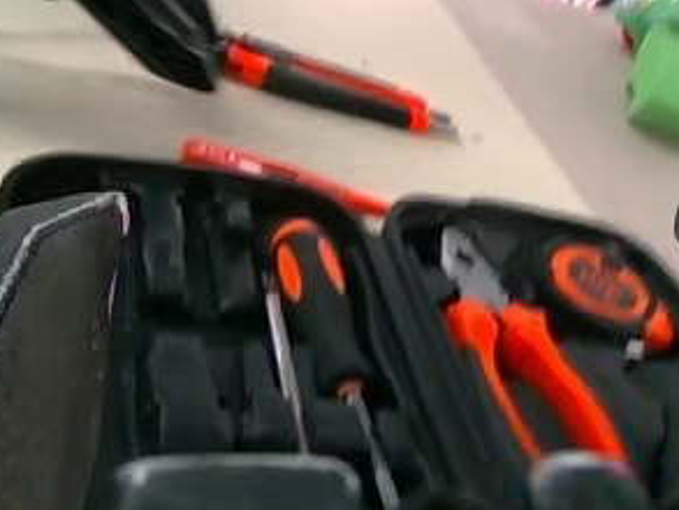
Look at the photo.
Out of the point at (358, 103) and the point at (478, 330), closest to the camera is the point at (478, 330).
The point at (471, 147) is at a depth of 51.2 cm.
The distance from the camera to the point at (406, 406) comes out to 30.1 cm.
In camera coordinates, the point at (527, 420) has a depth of 32.0 cm.
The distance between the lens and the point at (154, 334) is 31.0 cm.
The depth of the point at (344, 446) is 28.0 cm.
